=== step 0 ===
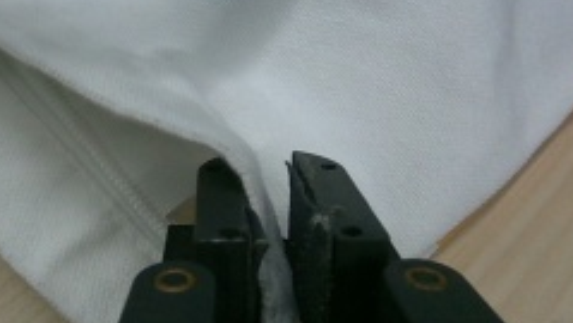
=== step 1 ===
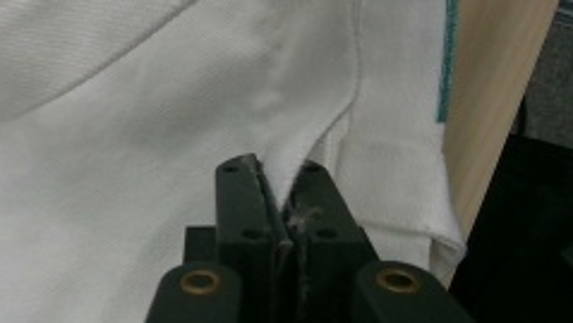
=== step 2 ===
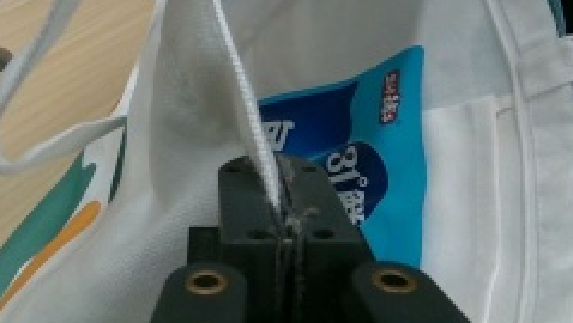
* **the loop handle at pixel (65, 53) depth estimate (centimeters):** 58.2
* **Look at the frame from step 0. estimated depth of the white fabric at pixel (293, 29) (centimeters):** 15.0
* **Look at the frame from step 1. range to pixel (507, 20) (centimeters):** 22.6
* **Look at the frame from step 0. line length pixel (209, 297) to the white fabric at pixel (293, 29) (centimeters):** 10.2
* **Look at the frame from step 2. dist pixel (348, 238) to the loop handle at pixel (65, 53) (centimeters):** 58.3
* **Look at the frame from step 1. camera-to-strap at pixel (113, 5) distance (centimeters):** 12.3
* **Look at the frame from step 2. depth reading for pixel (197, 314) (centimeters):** 6.5
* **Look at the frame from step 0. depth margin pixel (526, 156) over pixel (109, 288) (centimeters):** 6.5
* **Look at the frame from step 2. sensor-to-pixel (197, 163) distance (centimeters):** 14.9
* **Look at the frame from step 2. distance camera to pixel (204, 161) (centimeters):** 14.8
